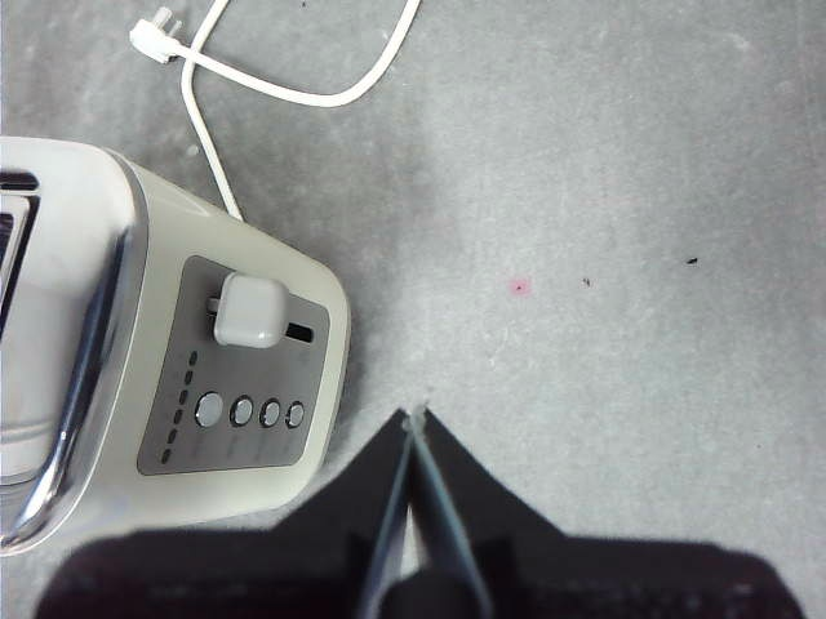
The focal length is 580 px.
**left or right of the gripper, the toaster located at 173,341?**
left

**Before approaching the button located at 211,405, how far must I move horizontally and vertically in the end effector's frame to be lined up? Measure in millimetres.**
left: 86 mm, down: 51 mm

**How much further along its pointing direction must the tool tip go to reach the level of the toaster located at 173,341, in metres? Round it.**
approx. 0.08 m

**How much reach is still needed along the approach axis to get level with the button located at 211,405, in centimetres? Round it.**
approx. 9 cm

